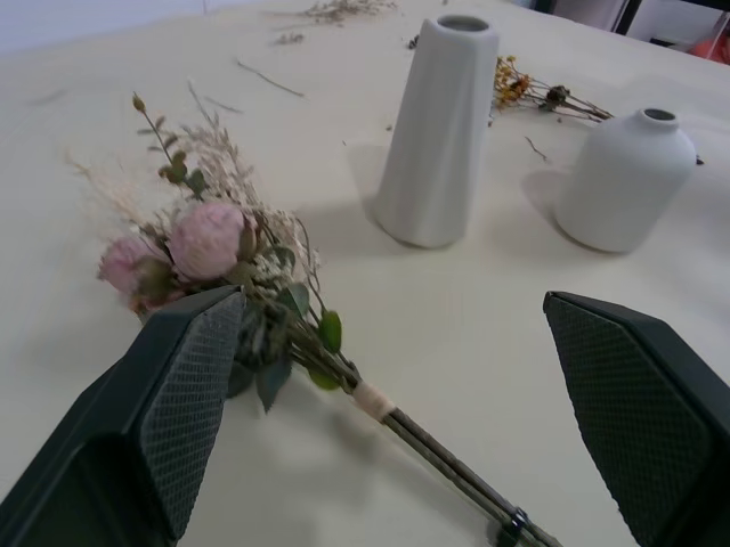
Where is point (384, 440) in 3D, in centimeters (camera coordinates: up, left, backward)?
(-8.3, -1.0, -22.3)

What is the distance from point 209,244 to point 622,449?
18.0cm

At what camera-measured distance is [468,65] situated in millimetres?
259

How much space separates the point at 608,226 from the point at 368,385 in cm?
22.3

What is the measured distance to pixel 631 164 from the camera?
0.989ft

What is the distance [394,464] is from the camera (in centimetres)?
21.5

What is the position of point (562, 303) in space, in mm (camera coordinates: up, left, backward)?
(-6, -43, -97)

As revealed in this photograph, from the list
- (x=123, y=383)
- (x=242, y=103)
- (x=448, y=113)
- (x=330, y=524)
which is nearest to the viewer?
(x=123, y=383)

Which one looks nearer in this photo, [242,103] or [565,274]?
[565,274]

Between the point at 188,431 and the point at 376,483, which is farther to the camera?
the point at 376,483

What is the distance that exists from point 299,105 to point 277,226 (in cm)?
30.8

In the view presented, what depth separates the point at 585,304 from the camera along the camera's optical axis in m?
0.089

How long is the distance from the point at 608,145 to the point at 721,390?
0.976 ft

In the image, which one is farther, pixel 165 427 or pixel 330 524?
pixel 330 524

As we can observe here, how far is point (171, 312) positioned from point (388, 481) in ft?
0.543

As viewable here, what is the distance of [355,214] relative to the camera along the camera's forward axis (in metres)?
0.362

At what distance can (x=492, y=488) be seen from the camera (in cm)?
20.2

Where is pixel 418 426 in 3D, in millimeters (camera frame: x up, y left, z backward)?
(-75, -26, -219)

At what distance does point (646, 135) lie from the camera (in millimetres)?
297

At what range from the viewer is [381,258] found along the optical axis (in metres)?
0.326

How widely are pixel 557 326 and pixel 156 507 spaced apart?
84 mm

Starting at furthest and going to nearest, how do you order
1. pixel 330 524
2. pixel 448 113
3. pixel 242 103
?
pixel 242 103
pixel 448 113
pixel 330 524

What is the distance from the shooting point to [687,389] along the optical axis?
0.062 m
